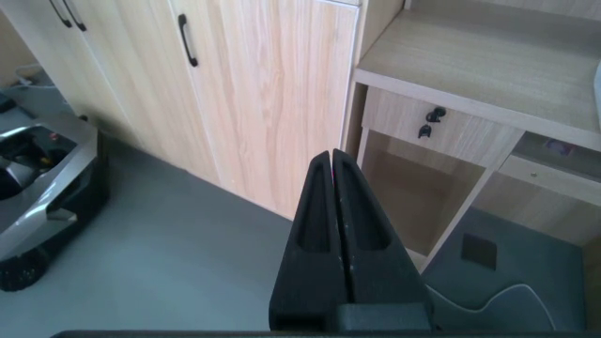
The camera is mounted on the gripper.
What distance separates pixel <527, 240> from the camera? Use m.

1.112 metres.

Need to know if pixel <315, 101> is further from the camera than pixel <468, 112>. (yes/no)

Yes.

Which of these two is further from the camera: pixel <159, 132>, pixel <441, 90>?

Pixel <159, 132>.

Find the distance between pixel <335, 132> and the camera. Use m.

0.723 metres.

How far away from the viewer does pixel <531, 110> sit? Use m.

0.525 metres.

Distance of pixel <468, 112> relative to pixel <315, 101>? Use m.

0.300 metres.

